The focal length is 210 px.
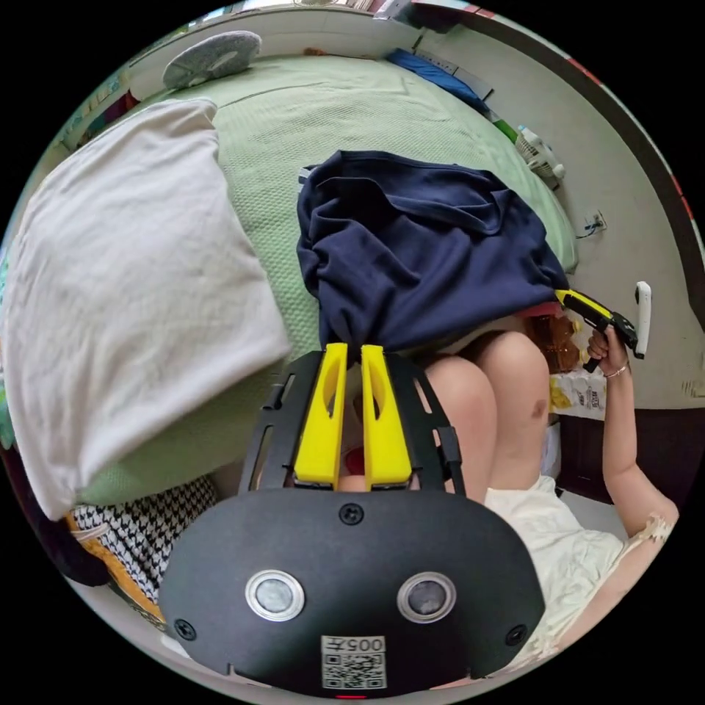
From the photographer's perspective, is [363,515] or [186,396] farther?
[186,396]

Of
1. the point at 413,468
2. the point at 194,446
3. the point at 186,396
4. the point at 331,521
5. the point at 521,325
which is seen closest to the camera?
the point at 331,521

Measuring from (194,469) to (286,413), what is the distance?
11.36 inches

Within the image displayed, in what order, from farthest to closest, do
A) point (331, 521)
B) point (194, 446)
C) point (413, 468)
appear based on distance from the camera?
1. point (194, 446)
2. point (413, 468)
3. point (331, 521)

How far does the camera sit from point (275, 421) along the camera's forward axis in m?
0.076

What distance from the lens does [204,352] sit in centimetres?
12.3

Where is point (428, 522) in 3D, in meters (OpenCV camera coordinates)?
(0.020, 0.045, 0.044)

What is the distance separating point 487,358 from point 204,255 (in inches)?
13.78

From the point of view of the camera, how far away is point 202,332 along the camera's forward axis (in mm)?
121

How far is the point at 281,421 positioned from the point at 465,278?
0.237 metres

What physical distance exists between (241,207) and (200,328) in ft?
0.671

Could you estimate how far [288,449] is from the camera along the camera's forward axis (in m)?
0.068

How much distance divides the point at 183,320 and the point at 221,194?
118mm

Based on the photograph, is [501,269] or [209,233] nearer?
[209,233]

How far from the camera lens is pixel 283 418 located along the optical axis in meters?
0.078

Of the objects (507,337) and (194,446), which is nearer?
(194,446)

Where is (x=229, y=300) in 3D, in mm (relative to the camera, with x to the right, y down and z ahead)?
(-96, -44, 137)

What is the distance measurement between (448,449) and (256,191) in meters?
0.348

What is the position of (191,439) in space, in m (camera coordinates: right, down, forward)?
(-0.210, 0.104, 0.202)

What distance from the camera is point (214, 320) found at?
12.8 cm

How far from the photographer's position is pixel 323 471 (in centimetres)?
6.3

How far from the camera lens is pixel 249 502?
1.82 inches

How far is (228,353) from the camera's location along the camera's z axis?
0.442ft
